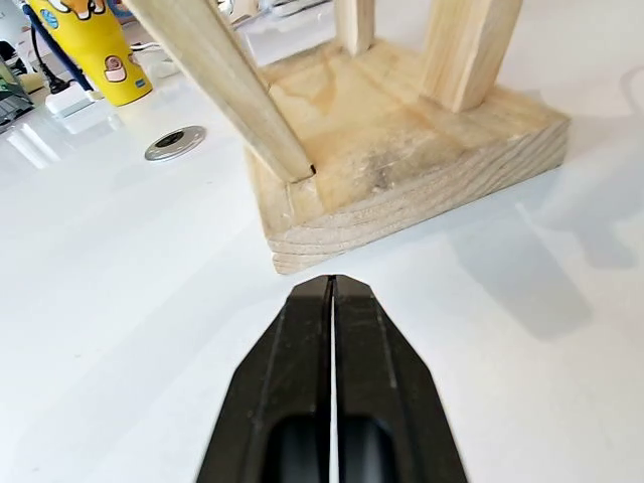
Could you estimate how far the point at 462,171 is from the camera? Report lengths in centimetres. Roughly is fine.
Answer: 13 centimeters
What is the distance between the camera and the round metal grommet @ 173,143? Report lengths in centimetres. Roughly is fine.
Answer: 28 centimeters
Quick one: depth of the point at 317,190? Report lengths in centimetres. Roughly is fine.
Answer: 14 centimeters
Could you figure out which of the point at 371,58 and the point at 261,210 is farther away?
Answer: The point at 371,58
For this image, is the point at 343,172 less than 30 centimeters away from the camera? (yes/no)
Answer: Yes
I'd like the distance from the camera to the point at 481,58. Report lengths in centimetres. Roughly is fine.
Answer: 13 centimeters
